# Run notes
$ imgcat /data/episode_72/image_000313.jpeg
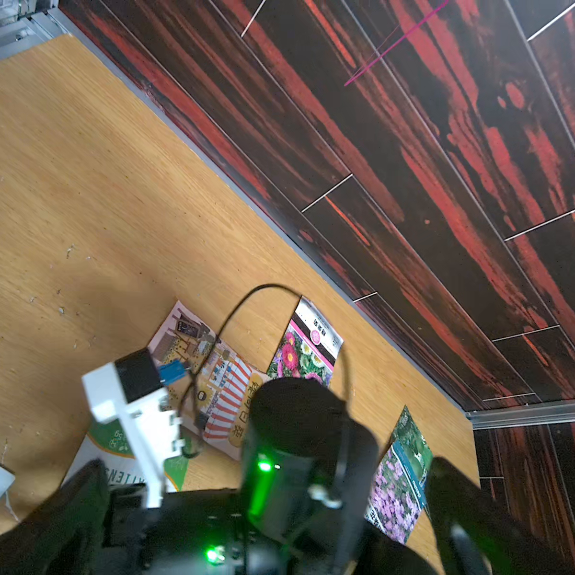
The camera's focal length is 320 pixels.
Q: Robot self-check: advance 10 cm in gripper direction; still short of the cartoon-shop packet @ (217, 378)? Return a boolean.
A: true
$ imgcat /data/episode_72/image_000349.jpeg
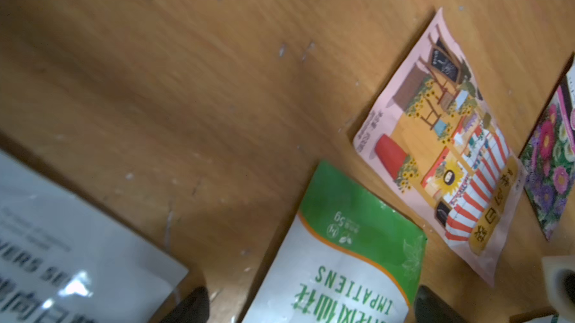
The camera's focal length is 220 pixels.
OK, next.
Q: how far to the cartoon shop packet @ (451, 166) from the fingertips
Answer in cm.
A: 14.3 cm
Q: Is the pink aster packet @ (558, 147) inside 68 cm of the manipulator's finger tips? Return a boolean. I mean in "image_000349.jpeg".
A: true
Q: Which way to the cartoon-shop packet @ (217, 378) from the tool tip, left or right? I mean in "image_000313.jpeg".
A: left
